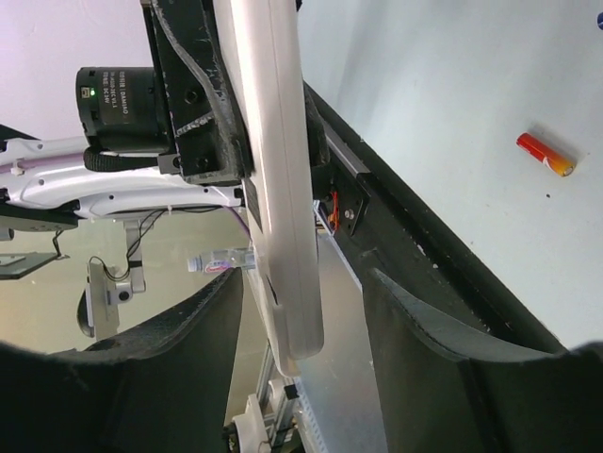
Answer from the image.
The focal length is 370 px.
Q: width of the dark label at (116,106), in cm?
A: 1.8 cm.
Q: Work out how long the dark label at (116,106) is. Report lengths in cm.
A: 3.4 cm.
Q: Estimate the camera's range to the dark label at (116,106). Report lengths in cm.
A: 23.2 cm.
